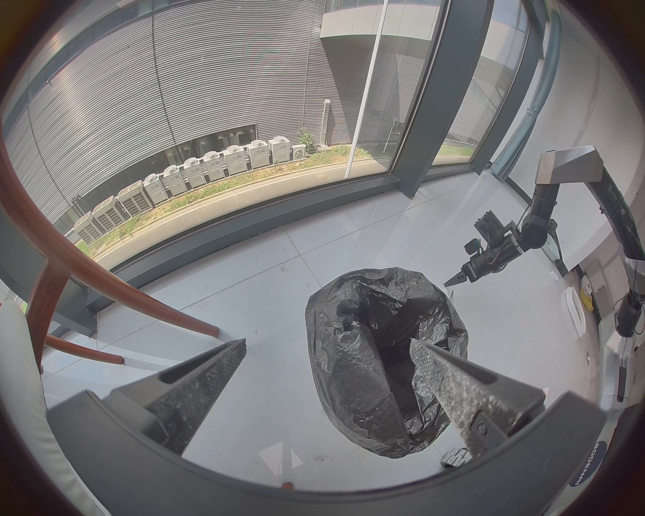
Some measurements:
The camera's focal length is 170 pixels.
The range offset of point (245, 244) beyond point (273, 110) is 18 centimeters.
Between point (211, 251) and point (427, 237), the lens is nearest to point (211, 251).
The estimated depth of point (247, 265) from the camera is 51 centimeters.
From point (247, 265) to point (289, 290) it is 15 centimeters.
